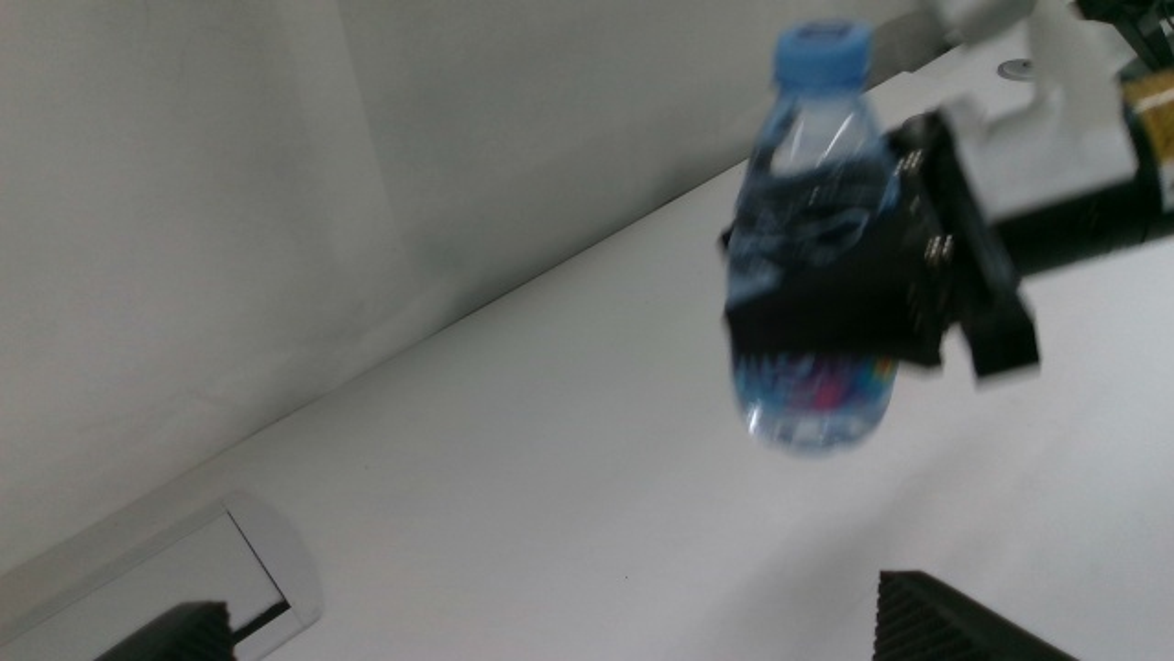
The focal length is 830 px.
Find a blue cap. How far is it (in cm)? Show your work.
Position in the image: (820, 52)
Edge pixels: (775, 55), (868, 55)
Apparent size = 868 − 775 = 93 px
Physical size ≈ 2.6 cm
Depth = focal length × physical size ÷ apparent size = 830 × 2.6 ÷ 93 = 23.2 cm
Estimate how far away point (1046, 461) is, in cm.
43.2
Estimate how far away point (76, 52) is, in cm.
38.4
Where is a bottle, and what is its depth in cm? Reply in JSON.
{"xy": [820, 173], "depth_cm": 24.0}
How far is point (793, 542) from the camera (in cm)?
41.4
